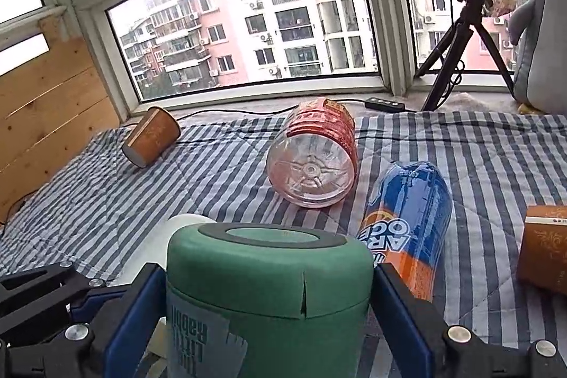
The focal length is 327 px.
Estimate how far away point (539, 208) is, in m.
0.163
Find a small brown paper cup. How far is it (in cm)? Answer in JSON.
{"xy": [151, 136], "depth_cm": 49.0}
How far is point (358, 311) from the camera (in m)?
0.096
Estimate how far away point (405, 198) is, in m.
0.201
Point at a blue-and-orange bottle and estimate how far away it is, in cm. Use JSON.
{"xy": [413, 231], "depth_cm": 18.1}
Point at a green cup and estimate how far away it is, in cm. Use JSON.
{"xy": [265, 321], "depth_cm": 8.2}
